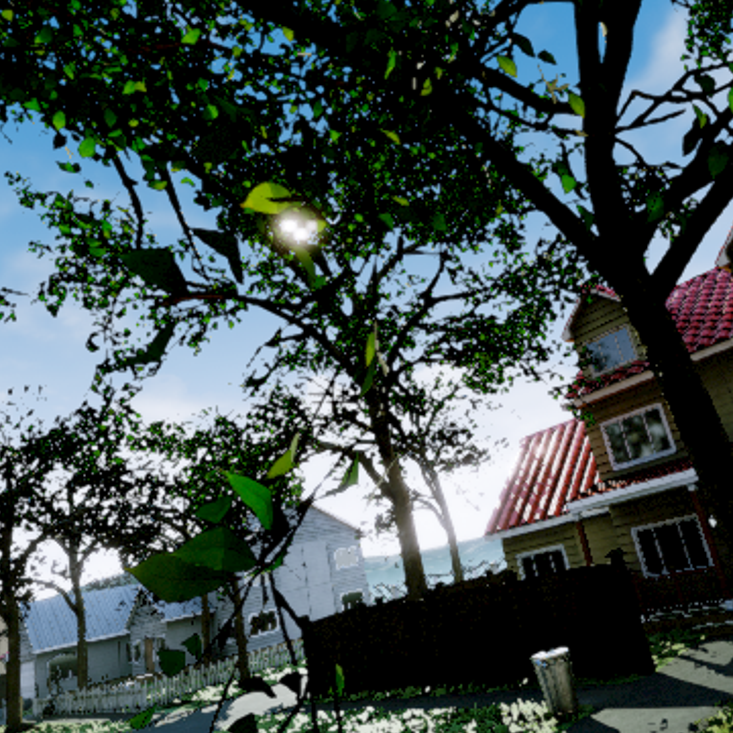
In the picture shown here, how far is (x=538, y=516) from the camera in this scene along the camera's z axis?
2020 centimetres

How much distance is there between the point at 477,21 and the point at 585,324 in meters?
8.82

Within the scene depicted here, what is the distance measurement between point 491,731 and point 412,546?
10502 mm

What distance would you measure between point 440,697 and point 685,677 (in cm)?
596

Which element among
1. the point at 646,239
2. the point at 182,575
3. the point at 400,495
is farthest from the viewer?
the point at 400,495

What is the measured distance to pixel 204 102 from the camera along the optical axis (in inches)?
215

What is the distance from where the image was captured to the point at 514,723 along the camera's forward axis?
410 inches

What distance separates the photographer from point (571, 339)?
746 inches

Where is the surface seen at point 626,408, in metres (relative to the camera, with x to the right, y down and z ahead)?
(7.37, 1.15, 17.56)

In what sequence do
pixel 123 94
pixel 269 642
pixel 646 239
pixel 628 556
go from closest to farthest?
pixel 123 94
pixel 646 239
pixel 628 556
pixel 269 642

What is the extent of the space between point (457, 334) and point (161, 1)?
57.5ft

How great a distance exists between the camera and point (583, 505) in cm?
1632

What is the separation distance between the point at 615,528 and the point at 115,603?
44365 millimetres

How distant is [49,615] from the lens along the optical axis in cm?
4928

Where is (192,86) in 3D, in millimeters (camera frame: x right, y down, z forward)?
(-1472, -2456, 5862)

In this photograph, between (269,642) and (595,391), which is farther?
(269,642)

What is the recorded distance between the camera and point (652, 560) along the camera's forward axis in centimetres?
1678

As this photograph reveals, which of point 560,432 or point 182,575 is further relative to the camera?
point 560,432

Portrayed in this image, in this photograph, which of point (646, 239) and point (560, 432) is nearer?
point (646, 239)

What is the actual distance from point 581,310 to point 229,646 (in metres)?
34.6

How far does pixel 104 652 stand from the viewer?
160 ft

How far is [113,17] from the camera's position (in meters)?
9.56

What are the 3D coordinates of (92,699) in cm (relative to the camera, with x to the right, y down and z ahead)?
(-1235, 1535, 3287)
